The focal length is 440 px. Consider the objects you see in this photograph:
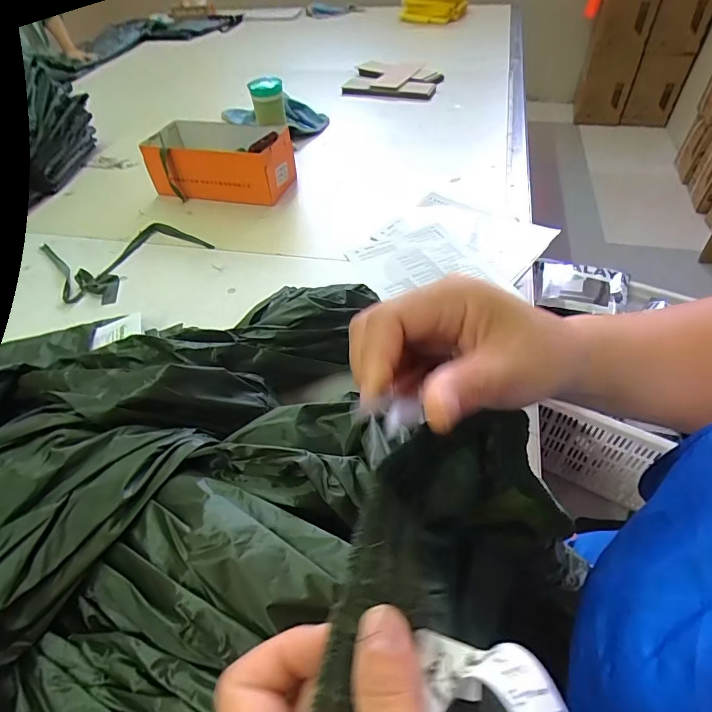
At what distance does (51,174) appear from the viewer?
3.479 feet

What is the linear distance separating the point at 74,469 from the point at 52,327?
1.595 feet

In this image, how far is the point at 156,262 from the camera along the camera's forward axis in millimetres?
849

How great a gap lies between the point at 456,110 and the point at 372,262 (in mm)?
911

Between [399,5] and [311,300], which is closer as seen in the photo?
[311,300]

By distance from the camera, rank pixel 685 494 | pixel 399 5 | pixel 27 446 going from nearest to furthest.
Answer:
pixel 685 494
pixel 27 446
pixel 399 5

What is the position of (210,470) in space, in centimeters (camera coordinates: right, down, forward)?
(-12.9, 10.1, 38.9)

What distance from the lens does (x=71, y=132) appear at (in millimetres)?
1115

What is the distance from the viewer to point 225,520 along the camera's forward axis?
0.33 meters

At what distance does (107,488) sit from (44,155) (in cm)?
104.6

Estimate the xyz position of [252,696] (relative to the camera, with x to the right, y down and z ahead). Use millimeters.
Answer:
(-34, 111, 144)

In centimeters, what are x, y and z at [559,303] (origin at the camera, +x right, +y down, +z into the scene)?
(63.7, -16.5, 138.1)

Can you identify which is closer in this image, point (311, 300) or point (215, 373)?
point (215, 373)

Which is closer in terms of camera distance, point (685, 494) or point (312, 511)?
point (685, 494)

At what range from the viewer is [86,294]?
0.78 metres

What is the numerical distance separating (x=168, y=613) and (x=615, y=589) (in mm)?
292

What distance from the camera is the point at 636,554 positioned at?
0.18 m

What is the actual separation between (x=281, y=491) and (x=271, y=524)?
0.117 ft

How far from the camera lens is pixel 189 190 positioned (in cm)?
97.8

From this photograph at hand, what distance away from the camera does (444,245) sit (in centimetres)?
83.8

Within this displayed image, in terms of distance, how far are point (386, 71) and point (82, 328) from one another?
126.1 centimetres

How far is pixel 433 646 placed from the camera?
0.16 meters

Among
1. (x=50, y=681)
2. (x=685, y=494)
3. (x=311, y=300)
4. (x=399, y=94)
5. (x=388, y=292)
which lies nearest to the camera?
(x=685, y=494)
